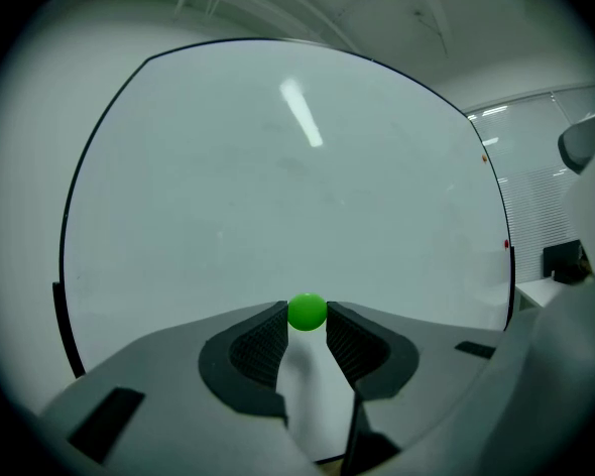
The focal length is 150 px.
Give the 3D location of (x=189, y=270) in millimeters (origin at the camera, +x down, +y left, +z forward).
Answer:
(33, 106, 131)

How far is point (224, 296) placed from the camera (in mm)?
134

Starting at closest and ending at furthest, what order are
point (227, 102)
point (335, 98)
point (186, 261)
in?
point (186, 261), point (227, 102), point (335, 98)

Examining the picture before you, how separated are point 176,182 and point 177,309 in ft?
0.436

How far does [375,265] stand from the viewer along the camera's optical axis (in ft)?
0.529

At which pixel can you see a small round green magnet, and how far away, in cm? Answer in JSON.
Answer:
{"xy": [306, 312], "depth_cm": 10.1}

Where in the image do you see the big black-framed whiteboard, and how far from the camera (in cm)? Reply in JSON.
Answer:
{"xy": [284, 174], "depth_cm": 15.6}

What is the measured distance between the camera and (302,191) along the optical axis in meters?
0.157

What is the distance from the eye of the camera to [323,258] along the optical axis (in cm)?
15.3

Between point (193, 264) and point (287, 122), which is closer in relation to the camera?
point (193, 264)

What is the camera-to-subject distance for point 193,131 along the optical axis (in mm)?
145

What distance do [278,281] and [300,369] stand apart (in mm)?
102

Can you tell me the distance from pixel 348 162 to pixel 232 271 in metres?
0.181

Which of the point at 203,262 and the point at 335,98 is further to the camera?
the point at 335,98

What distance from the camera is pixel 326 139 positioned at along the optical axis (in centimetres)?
17.0

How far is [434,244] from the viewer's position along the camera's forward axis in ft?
0.592

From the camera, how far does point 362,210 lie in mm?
166

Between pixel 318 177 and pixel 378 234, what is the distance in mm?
97

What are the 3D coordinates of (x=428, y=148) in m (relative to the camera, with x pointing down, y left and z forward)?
(-0.171, -0.252, 0.207)
